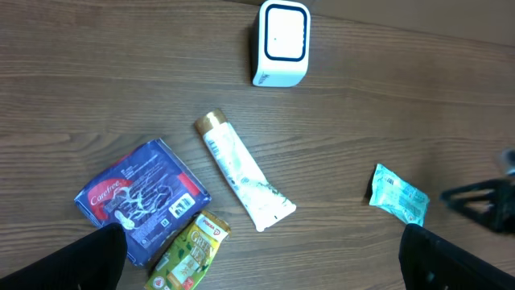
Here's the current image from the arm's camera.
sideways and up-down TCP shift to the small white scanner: right 3.3 cm, up 4.4 cm
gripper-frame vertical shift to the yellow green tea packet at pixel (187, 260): down 23.2 cm
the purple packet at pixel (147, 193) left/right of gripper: left
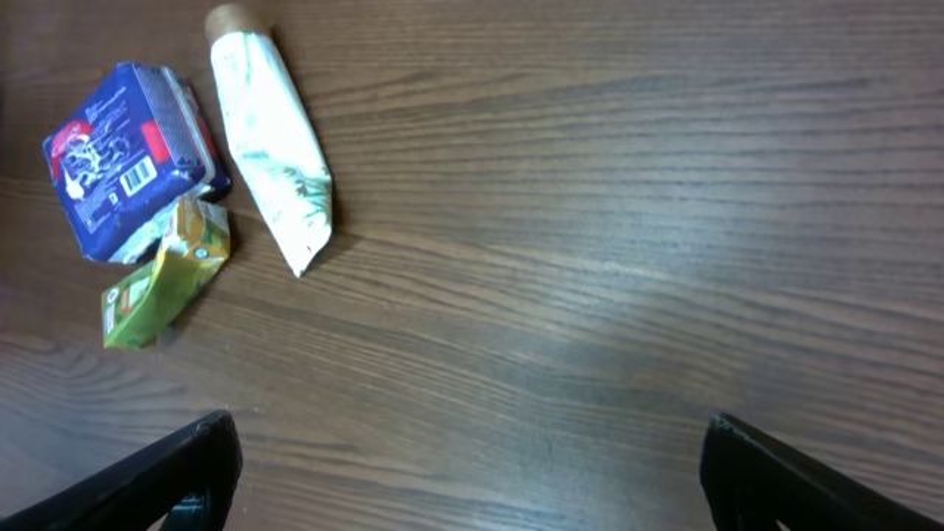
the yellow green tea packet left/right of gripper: left
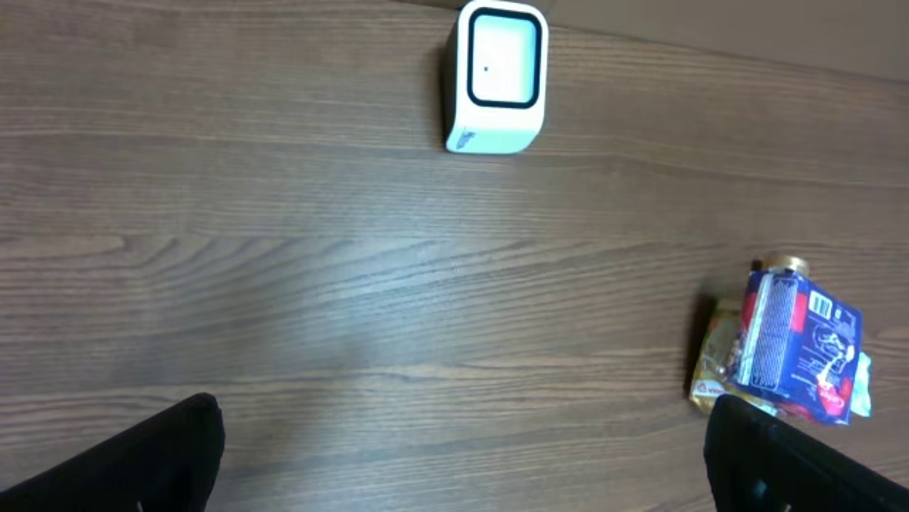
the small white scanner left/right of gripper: right
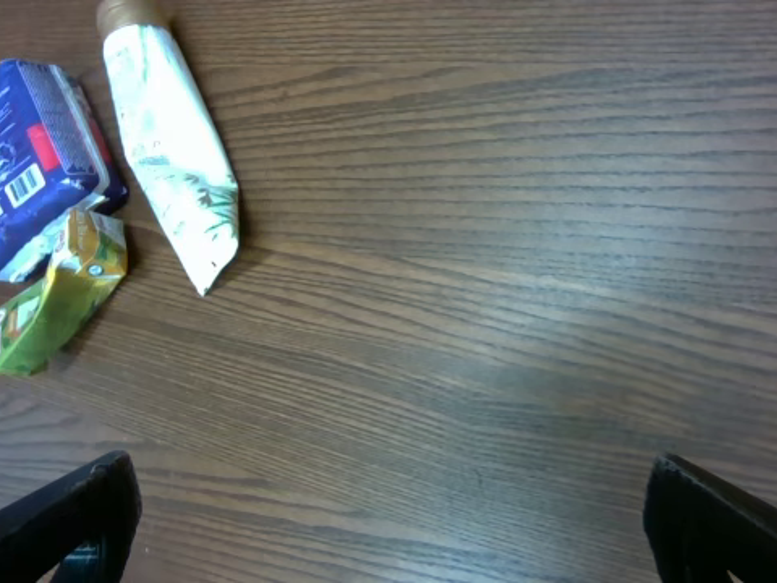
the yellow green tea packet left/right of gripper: left
